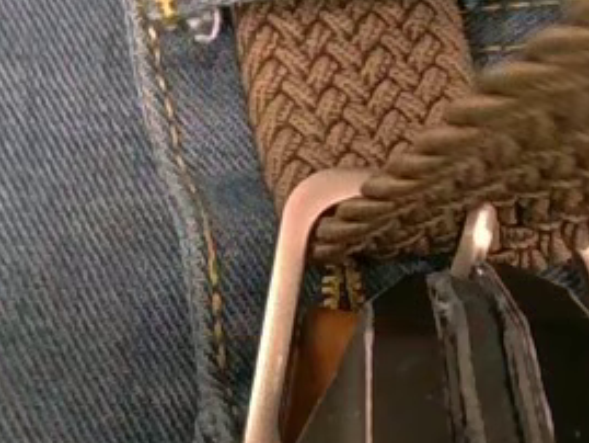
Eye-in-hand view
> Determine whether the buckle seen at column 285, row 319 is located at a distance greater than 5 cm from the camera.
yes
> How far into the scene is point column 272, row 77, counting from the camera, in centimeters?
It's roughly 10.7 cm from the lens.
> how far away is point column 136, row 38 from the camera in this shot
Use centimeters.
Point column 136, row 38 sits about 11.8 cm away.
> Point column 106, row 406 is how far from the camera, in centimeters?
Its depth is about 10.2 cm.
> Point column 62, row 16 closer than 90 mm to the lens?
no
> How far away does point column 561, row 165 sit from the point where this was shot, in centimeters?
About 7.7 cm from the camera.
